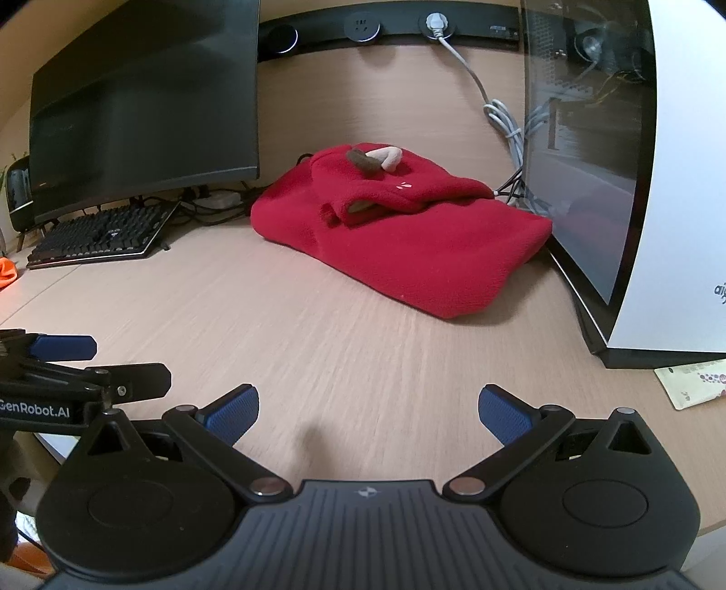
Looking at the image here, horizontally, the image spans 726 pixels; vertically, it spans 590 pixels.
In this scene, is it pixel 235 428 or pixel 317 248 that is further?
pixel 317 248

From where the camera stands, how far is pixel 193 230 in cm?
50.3

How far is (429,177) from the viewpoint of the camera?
34.8 cm

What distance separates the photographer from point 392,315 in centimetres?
27.5

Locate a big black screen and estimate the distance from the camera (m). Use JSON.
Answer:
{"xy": [145, 105], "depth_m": 0.371}

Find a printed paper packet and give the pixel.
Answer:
(692,385)

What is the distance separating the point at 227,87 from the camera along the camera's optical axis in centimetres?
34.6

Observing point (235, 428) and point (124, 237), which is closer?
point (235, 428)

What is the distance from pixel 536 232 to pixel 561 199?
67 mm

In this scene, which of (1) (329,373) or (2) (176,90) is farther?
(2) (176,90)

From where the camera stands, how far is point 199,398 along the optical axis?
19.4 centimetres

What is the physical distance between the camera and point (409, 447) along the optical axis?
16.8 centimetres

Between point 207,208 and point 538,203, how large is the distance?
548mm

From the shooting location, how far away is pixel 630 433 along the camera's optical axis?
7.0 centimetres

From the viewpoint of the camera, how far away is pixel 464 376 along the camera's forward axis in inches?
8.37

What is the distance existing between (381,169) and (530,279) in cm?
19.9

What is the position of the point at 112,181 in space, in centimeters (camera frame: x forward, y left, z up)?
(43.1, 47.7, 22.7)

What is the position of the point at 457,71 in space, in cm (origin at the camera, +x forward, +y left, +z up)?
(45.4, -13.1, 39.7)

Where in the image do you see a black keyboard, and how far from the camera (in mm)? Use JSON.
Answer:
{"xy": [99, 236], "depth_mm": 438}

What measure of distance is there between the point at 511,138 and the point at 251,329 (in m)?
0.489
